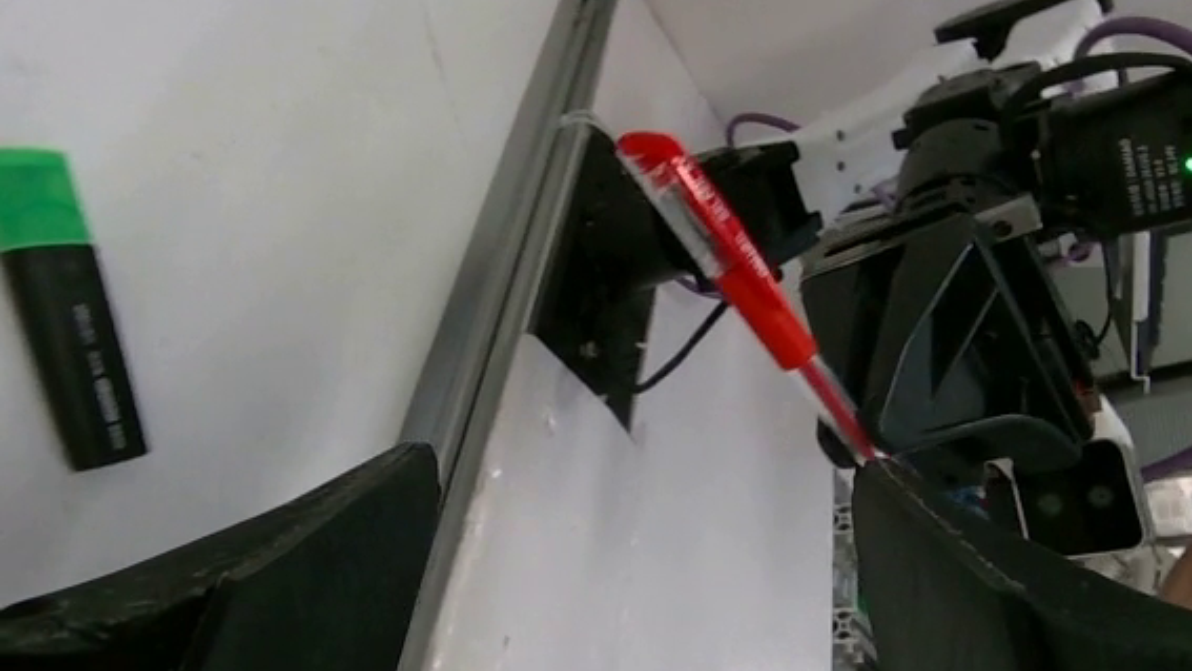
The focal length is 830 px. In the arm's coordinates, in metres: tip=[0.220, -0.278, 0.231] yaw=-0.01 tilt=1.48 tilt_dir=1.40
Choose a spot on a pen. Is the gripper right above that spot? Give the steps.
Pen: at (741, 276)
Where the gripper would land: (39, 604)
Error right in the image ~ 0.020 m
Error up in the image ~ 0.051 m
Image right, in the arm's axes = (cos(yaw), sin(yaw)) = (cos(-0.01), sin(-0.01)) = (1.000, -0.010)
Image up, in the arm's axes = (-sin(yaw), cos(yaw)) = (0.010, 1.000)
Move = error right * image right + error up * image up = 0.020 * (1.000, -0.010) + 0.051 * (0.010, 1.000) = (0.021, 0.051) m
New position = tip + move = (0.220, -0.278) + (0.021, 0.051) = (0.241, -0.227) m
Length of the move = sqrt(0.021**2 + 0.051**2) = 0.055 m
Lined up (within 0.02 m)? 0.055 >= 0.02, so no
